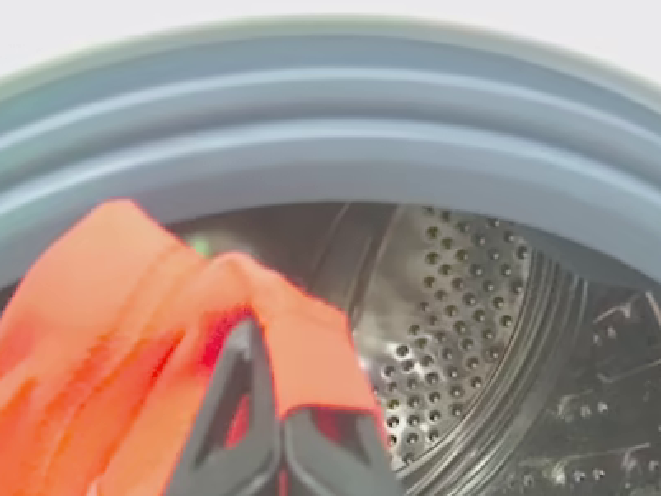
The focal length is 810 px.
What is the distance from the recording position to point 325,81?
15.5cm

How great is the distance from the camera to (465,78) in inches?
6.30

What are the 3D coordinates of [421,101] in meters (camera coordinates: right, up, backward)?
(0.017, 0.028, -0.159)

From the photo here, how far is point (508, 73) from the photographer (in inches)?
6.38

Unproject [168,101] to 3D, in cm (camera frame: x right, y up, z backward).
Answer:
(-3.0, 2.7, -15.1)

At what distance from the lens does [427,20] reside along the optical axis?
0.156 m

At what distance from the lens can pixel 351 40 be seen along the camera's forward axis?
0.514 ft

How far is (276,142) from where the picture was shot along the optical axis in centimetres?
15.6

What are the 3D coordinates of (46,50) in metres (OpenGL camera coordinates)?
(-0.052, 0.036, -0.147)

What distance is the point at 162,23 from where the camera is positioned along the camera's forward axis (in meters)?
0.149

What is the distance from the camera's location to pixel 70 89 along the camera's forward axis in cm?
15.0

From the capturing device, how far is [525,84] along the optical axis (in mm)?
163
